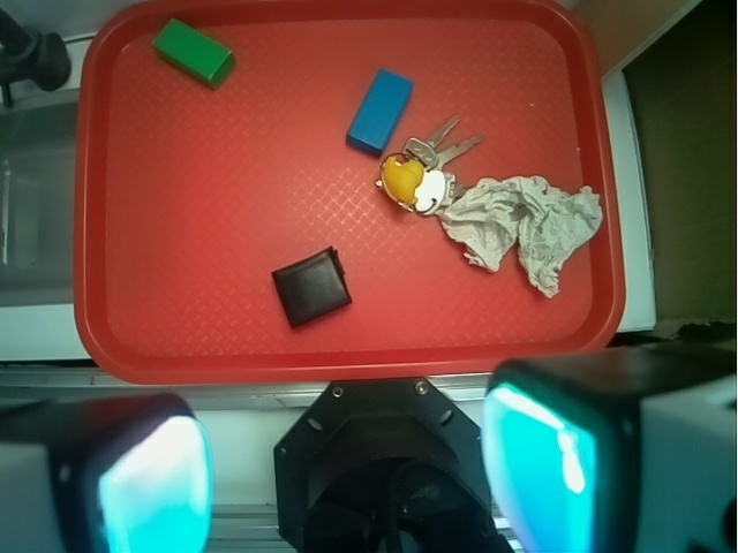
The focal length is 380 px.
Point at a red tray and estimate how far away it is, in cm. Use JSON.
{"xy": [174, 346], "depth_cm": 28.1}
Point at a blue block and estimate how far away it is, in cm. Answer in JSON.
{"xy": [381, 112], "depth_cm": 28.2}
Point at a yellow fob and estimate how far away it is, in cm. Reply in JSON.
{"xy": [418, 174], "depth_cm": 26.9}
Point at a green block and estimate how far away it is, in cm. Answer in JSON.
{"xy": [193, 52], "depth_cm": 28.3}
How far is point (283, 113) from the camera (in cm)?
29.1
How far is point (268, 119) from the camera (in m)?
0.291
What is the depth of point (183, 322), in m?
0.282
